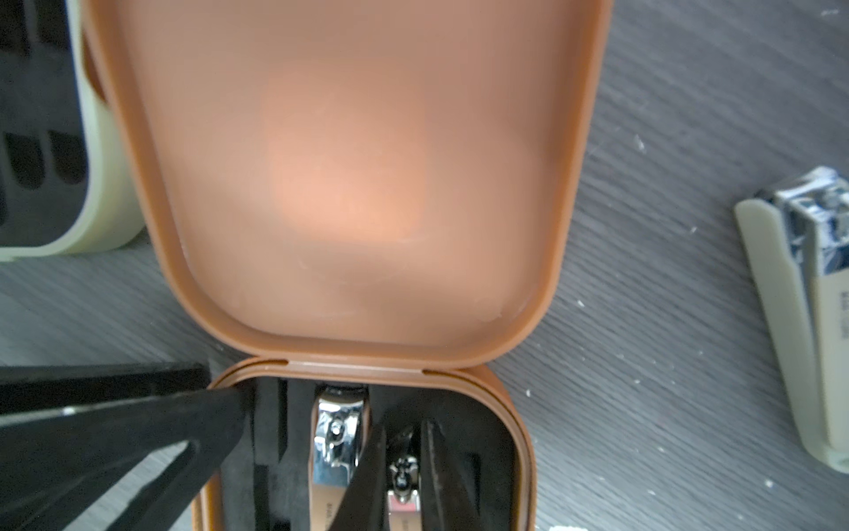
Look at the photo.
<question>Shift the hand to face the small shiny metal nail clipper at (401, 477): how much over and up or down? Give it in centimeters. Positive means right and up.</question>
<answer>[-0.4, -0.3]</answer>
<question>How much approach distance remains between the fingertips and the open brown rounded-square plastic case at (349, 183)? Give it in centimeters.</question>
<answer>1.3</answer>
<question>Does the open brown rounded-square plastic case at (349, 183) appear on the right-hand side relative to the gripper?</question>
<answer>No</answer>
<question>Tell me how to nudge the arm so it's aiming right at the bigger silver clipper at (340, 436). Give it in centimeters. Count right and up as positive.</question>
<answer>[-2.3, +0.6]</answer>
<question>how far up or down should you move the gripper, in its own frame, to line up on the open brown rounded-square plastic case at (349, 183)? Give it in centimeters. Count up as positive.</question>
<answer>+7.2</answer>
